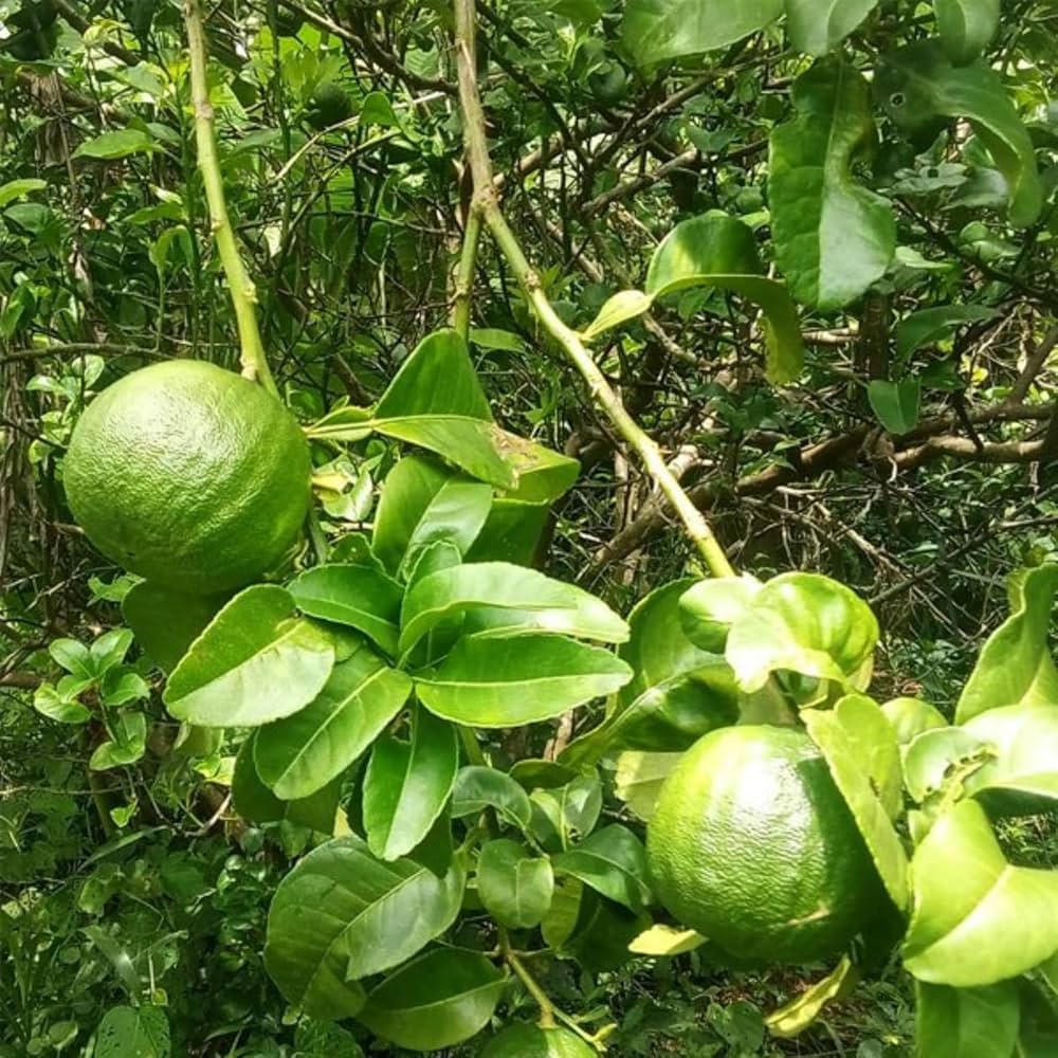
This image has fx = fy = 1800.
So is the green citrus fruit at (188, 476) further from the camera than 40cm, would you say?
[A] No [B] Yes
B
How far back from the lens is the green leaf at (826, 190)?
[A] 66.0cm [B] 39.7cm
A
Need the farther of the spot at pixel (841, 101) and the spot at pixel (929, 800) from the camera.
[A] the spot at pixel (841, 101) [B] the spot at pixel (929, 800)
A
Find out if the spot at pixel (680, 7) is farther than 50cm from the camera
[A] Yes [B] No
A
